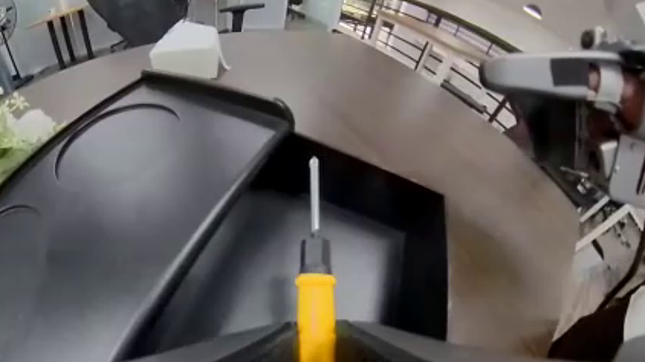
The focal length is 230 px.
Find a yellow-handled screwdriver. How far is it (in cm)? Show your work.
Position in the image: (314, 350)
Opposite edges: (297, 317), (335, 317)
Size in pixels = 335 - 297 = 38 px
Real size ~ 1.8 cm
Depth = focal length * real size / size in pixels = 230 * 1.8 / 38 = 10.9 cm
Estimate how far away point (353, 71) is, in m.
0.421
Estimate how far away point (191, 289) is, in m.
0.132
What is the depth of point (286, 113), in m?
0.141
